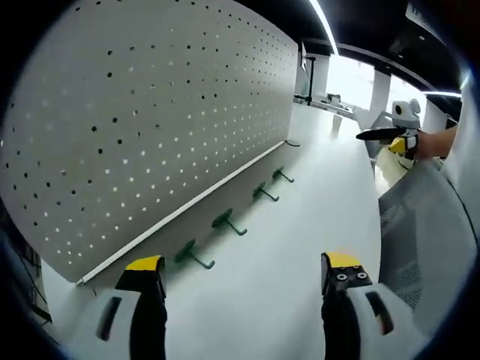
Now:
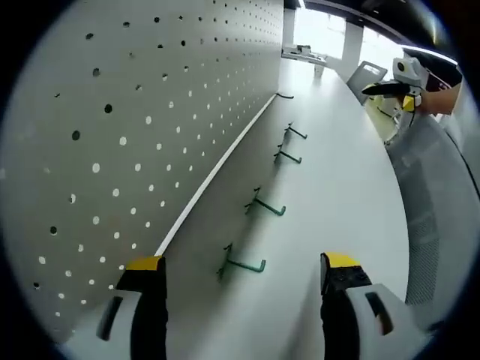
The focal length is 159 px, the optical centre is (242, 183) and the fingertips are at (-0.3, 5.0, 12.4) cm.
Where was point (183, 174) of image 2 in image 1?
[164, 194]
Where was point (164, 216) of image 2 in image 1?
[144, 218]
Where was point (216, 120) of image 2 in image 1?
[210, 155]
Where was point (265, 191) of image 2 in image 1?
[235, 215]
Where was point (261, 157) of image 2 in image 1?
[241, 193]
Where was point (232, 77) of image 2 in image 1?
[237, 116]
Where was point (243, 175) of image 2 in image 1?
[218, 204]
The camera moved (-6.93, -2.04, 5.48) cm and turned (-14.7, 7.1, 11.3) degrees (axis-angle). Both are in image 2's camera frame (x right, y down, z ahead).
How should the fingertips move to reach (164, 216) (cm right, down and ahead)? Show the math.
Same point in image 1: (144, 218)
Lens distortion: too large to triangulate
Estimated depth ≈ 15.0 cm
Right of the camera ≈ -8.1 cm
Down from the camera ≈ 3.5 cm
Offset = (right, down, depth) − fingertips = (-8.1, 3.5, 15.0) − (-0.3, 5.0, 12.4) = (-7.8, -1.5, 2.6) cm
Between the fingers? no
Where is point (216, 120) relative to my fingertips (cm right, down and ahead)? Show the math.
Same point in image 1: (210, 155)
Lens distortion: small
With the camera's turn undone = (210, 155) rotated by (14.7, -7.1, -11.3) degrees = (176, 118)
Shift in x = 176 − 216 = -40 px
Pixels from centre = 176 − 242 = -66 px
Depth = (focal length × move right − pixels from centre × move ahead) / shift = (159 × (-6.93) − (-66) × 5.48) / (-40) = (-1101.87 − (-361.68)) / (-40) = -740.19 / (-40) = 18.5 cm
Right of the camera ≈ -3.2 cm
Down from the camera ≈ -7.8 cm
Offset = (right, down, depth) − fingertips = (-3.2, -7.8, 18.5) − (-0.3, 5.0, 12.4) = (-2.9, -12.8, 6.1) cm
Between the fingers? no
